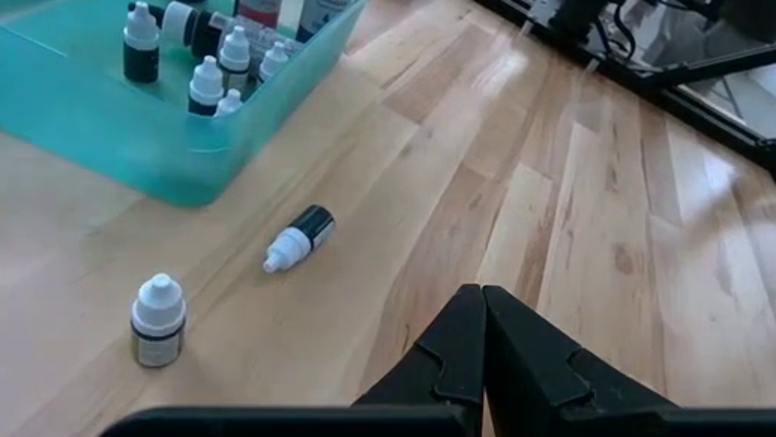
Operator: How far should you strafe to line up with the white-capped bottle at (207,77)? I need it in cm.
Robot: 14.6 left
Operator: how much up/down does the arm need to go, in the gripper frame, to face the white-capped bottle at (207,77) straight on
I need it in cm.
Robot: 4.2 up
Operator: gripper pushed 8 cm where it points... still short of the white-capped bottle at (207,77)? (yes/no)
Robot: Yes.
